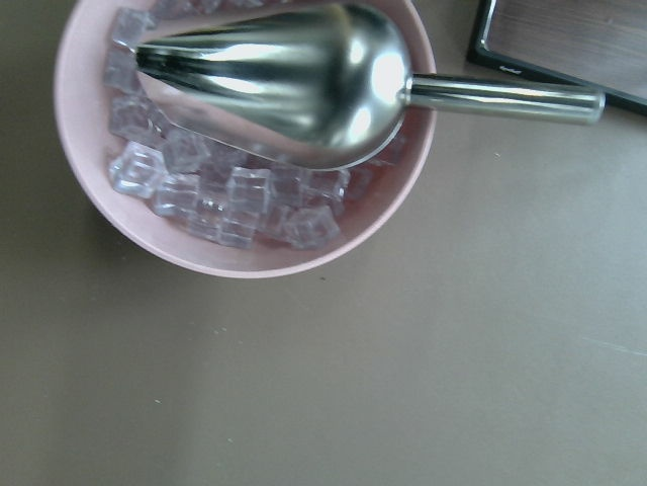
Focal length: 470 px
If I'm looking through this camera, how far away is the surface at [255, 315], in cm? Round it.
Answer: 34 cm
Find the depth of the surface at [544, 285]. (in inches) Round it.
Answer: 14 in
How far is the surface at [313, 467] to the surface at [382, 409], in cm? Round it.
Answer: 7 cm
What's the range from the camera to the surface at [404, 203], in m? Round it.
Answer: 0.35 m
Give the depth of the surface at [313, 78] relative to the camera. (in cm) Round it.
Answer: 23 cm
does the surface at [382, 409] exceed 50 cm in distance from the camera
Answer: no
